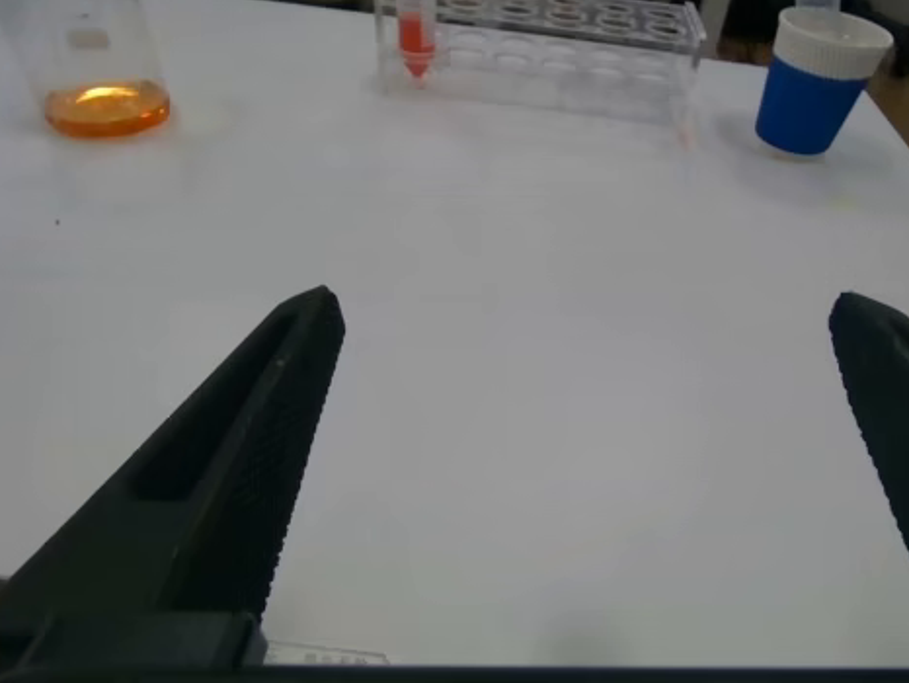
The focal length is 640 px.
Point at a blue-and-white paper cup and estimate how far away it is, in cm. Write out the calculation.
Pixel: (831, 45)
Opposite edges: (769, 72), (859, 92)
Size in the image = sqrt((859 - 769)^2 + (92 - 72)^2) = 92 px
True size ≈ 6.3 cm
Depth = focal length * true size / size in the image = 640 * 6.3 / 92 = 43.8 cm
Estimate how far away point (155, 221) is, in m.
0.354
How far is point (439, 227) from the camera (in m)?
0.378
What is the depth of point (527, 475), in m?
0.261
